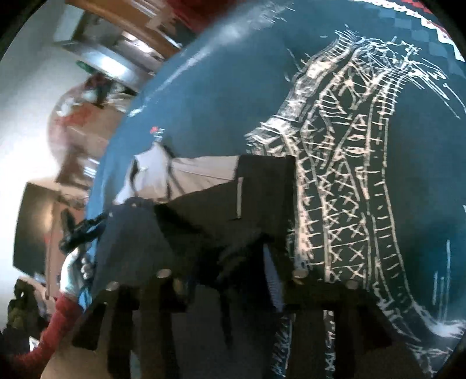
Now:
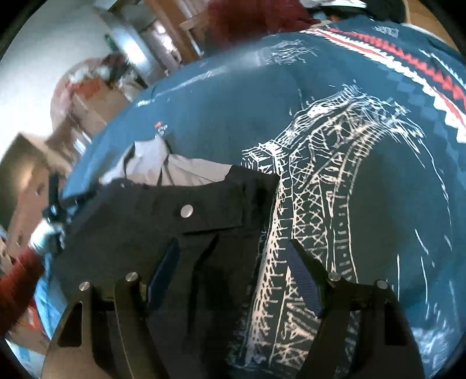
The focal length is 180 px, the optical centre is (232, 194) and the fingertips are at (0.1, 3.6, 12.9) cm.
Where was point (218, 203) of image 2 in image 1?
[231, 206]
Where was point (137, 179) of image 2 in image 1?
[147, 194]
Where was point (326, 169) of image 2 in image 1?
[349, 139]
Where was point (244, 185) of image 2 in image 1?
[255, 175]
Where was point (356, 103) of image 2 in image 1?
[359, 49]
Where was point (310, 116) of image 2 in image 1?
[312, 76]
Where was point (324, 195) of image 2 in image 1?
[354, 172]
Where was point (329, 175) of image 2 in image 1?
[355, 147]
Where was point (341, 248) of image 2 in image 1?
[384, 238]
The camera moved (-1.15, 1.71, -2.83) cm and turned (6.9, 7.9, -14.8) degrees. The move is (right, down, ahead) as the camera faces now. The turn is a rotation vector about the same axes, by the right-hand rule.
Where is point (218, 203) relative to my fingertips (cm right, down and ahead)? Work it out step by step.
In image 1: (231, 206)
Lens distortion: small
Corrected for the turn = (231, 206) rotated by (-6.9, -7.9, 14.8) degrees = (200, 224)
Parallax in y = 224 − 203 = 21 px
Pixels from centre = 224 − 194 = 30 px
Depth = (focal length × move down − pixels from centre × move ahead) / parallax = (180 × 1.71 − 30 × (-2.83)) / 21 = (307.8 − (-84.9)) / 21 = 392.7 / 21 = 18.7 cm
Right of the camera = (x − centre x) × depth / focal length = (218 − 232) × 18.7 / 180 = -1.5 cm
Down from the camera = (y − centre y) × depth / focal length = (203 − 194) × 18.7 / 180 = 0.9 cm
Offset = (right, down, depth) − fingertips = (-1.5, 0.9, 18.7) − (0.1, 3.6, 12.9) = (-1.6, -2.7, 5.8) cm
Between the fingers? no
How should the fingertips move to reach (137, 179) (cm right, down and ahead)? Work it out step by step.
In image 1: (147, 194)
Lens distortion: too large to triangulate
Depth by eye ≈ 29.3 cm
Right of the camera ≈ -17.0 cm
Down from the camera ≈ -2.7 cm
Offset = (right, down, depth) − fingertips = (-17.0, -2.7, 29.3) − (0.1, 3.6, 12.9) = (-17.1, -6.3, 16.4) cm
Between the fingers? no
